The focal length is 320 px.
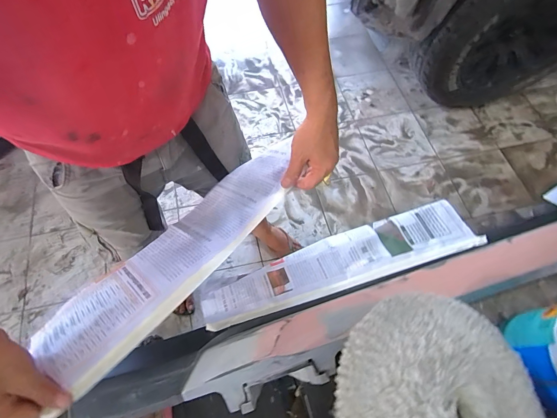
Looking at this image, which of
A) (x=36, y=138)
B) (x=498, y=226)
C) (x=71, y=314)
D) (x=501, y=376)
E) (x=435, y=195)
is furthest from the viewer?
(x=435, y=195)

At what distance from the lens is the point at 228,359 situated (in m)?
0.506

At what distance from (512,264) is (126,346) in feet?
2.203

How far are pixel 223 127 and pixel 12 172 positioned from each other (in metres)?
1.359

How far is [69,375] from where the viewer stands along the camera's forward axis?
14.79 inches

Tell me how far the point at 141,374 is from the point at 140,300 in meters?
0.152

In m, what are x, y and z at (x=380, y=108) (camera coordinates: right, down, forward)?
(0.518, -0.515, 1.684)

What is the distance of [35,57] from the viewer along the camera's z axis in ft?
0.678

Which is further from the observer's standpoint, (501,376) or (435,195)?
(435,195)

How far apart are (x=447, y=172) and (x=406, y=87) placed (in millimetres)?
543

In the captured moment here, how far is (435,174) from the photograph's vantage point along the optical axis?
1.545 m

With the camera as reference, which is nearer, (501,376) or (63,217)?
(501,376)

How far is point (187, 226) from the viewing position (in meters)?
0.538

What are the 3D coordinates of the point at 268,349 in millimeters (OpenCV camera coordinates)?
(-17, 225, 509)

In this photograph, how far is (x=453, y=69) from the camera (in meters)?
1.394

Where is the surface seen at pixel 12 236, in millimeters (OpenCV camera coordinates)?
(-1124, 114, 1251)

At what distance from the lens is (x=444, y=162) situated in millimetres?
1588

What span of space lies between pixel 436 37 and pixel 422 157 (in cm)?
50.7

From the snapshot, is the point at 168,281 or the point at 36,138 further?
the point at 168,281

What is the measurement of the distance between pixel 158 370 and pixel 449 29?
1472 millimetres

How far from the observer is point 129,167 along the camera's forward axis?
0.497 m

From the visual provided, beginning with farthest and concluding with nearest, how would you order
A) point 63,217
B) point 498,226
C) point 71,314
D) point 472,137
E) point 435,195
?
1. point 472,137
2. point 435,195
3. point 63,217
4. point 498,226
5. point 71,314

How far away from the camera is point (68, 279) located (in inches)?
47.13
